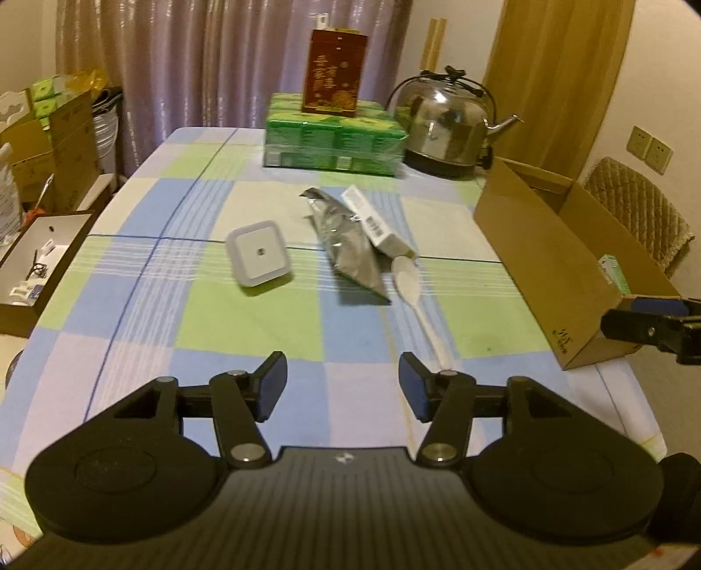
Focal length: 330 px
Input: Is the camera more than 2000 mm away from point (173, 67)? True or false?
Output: False
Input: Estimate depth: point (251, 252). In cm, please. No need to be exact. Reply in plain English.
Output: Along the camera's viewing axis, point (251, 252) is 34 cm out.
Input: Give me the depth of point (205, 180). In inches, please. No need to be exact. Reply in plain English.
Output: Point (205, 180) sits 20 in from the camera.
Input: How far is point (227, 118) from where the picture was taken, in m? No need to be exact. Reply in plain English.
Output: From where the picture was taken, point (227, 118) is about 1.37 m away.
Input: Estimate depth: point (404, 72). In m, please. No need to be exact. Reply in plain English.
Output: Along the camera's viewing axis, point (404, 72) is 1.20 m out.
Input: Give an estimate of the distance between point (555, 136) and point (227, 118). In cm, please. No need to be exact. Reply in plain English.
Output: The straight-line distance between point (555, 136) and point (227, 118) is 139 cm.
